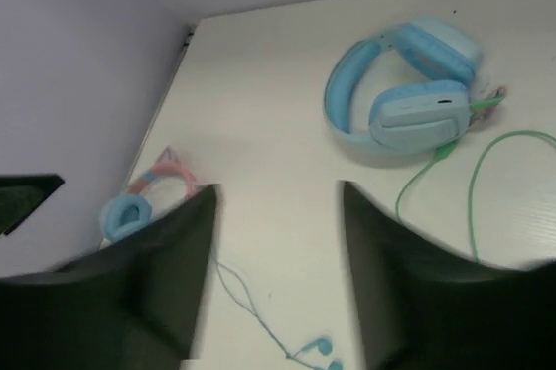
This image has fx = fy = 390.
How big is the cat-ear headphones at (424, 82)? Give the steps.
Physical span ≈ 20.0 cm
Edges: (329, 124), (482, 57)
Span in the image = √((482 − 329)² + (124 − 57)²) = 167 px
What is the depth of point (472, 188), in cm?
44.2
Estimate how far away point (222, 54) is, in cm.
81.8
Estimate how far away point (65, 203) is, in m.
0.783
